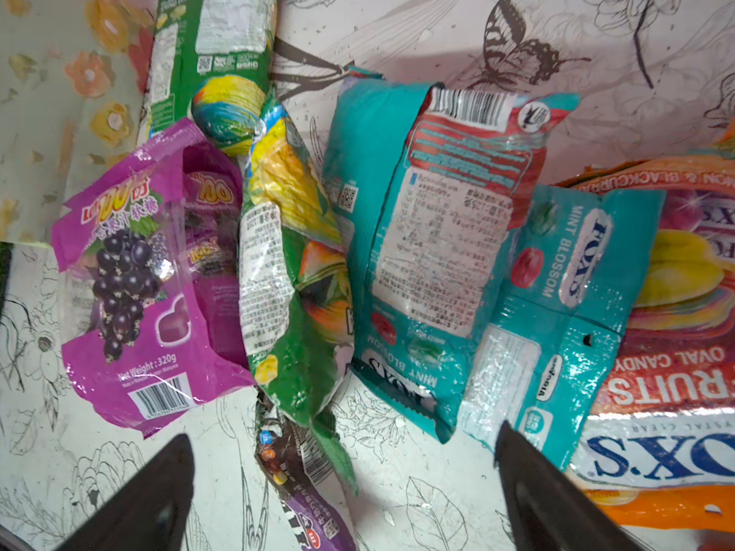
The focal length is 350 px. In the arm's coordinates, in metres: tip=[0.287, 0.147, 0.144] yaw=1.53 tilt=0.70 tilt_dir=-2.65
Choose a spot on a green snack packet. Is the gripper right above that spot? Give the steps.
Green snack packet: at (296, 304)
Going straight down, the gripper lands at: (403, 388)
Offset right in the image: about -0.037 m
Offset up in the image: about 0.037 m
Image right, in the arm's axes = (cos(yaw), sin(yaw)) = (cos(1.53), sin(1.53)) = (0.041, 0.999)
Image up, in the arm's axes = (-sin(yaw), cos(yaw)) = (-0.999, 0.041)
Move = offset right * image right + offset up * image up = -0.037 * (0.041, 0.999) + 0.037 * (-0.999, 0.041) = (-0.038, -0.035) m
Goal = tip + move = (0.287, 0.147) + (-0.038, -0.035) = (0.249, 0.112) m
Distance to move = sqrt((-0.038)^2 + (-0.035)^2) = 0.052 m
Lined up (within 0.02 m)? 0.052 >= 0.02, so no
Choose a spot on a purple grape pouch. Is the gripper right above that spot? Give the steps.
Purple grape pouch: at (153, 351)
Going straight down, the gripper lands at: (403, 388)
Offset right in the image: about -0.162 m
Offset up in the image: about 0.007 m
Image right, in the arm's axes = (cos(yaw), sin(yaw)) = (cos(1.53), sin(1.53)) = (0.041, 0.999)
Image up, in the arm's axes = (-sin(yaw), cos(yaw)) = (-0.999, 0.041)
Move = offset right * image right + offset up * image up = -0.162 * (0.041, 0.999) + 0.007 * (-0.999, 0.041) = (-0.014, -0.162) m
Goal = tip + move = (0.287, 0.147) + (-0.014, -0.162) = (0.273, -0.015) m
Distance to move = sqrt((-0.014)^2 + (-0.162)^2) = 0.163 m
Lined up (within 0.02 m)? 0.163 >= 0.02, so no
